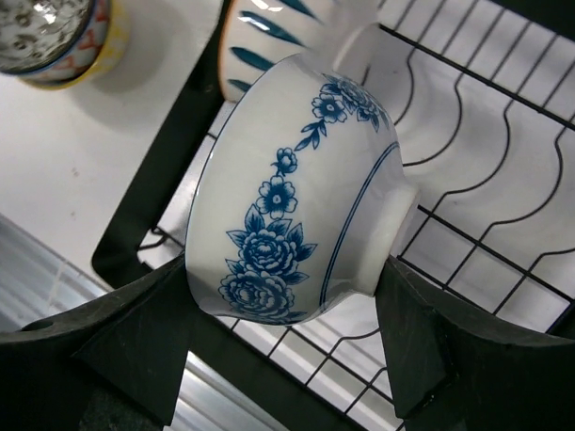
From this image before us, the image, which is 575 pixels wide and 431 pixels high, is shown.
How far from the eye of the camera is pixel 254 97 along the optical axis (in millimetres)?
113

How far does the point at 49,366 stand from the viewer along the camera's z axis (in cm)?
6.3

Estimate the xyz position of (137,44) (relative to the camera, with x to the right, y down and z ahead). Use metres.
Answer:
(-0.133, -0.152, 0.330)

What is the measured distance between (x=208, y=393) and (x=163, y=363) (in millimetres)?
252

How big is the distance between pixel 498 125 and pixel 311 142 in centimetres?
18.5

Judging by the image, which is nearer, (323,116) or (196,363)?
(323,116)

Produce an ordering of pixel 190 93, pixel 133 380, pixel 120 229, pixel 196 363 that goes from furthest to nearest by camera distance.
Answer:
pixel 196 363 → pixel 120 229 → pixel 190 93 → pixel 133 380

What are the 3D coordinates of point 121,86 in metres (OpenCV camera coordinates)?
(-0.150, -0.118, 0.339)

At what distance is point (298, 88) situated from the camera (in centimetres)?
11.5

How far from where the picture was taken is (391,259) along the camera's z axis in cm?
12.9

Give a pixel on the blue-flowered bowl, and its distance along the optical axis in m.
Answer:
[293, 199], 0.109 m

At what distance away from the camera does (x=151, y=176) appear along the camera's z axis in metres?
0.265

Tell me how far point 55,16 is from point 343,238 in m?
0.332

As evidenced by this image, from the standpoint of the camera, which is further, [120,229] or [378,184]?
[120,229]

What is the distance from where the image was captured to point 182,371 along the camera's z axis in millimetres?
128

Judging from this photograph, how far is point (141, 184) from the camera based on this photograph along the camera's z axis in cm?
26.2

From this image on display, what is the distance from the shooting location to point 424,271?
0.256 m

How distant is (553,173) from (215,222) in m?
0.226
